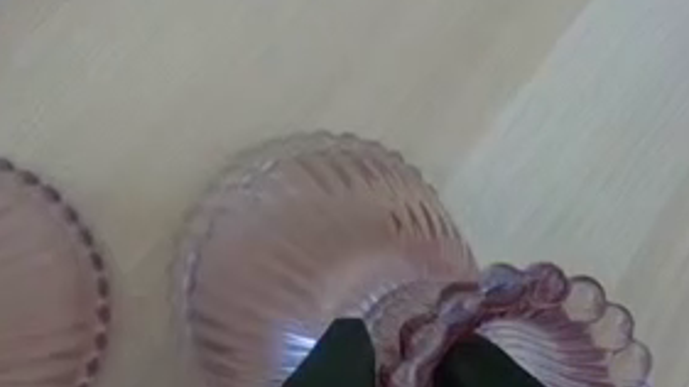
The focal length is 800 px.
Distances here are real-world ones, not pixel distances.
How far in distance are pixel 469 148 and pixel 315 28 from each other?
47 mm

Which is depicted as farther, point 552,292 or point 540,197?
point 540,197

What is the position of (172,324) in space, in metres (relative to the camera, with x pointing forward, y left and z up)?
(0.177, 0.039, -0.030)

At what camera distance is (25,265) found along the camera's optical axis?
15.8cm

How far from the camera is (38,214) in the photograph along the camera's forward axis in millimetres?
164

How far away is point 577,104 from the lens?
20.2cm

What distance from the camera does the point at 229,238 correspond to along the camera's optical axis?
0.160 metres

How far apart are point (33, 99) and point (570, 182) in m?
0.129

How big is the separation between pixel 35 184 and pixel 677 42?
16.2 cm

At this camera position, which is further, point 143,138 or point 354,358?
point 143,138

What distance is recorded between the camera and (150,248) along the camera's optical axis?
6.97 inches

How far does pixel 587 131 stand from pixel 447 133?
1.47 inches

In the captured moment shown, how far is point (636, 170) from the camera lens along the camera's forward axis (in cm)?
20.5

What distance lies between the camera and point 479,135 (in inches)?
7.70

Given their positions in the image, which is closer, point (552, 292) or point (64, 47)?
point (552, 292)

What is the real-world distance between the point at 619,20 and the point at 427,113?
2.26 inches

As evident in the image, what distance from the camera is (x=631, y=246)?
204 mm

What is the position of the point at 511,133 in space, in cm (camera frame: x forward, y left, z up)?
(19.8, -4.1, 1.5)

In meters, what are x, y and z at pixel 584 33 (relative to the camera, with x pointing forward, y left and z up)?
(0.203, -0.061, 0.040)

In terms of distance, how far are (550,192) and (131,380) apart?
11.0 cm

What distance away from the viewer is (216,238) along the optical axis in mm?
163
